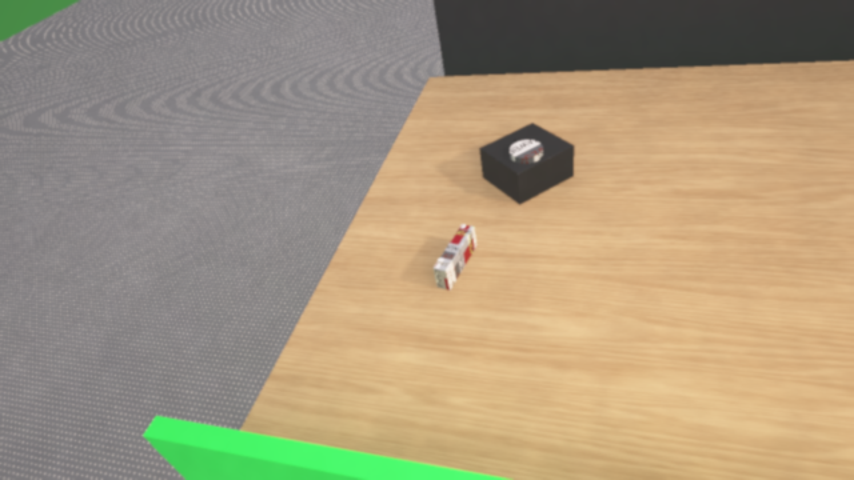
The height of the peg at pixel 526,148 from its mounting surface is 10 mm.
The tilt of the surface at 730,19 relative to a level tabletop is 90 deg.
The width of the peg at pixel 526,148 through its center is 48 mm.
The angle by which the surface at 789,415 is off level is 0 deg.
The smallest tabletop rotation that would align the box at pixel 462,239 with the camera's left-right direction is 63 deg.
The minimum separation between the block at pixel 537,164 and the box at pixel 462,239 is 106 mm.
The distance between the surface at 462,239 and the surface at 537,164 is 169 mm.
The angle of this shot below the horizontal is 41 deg.
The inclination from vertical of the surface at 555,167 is 0 deg.
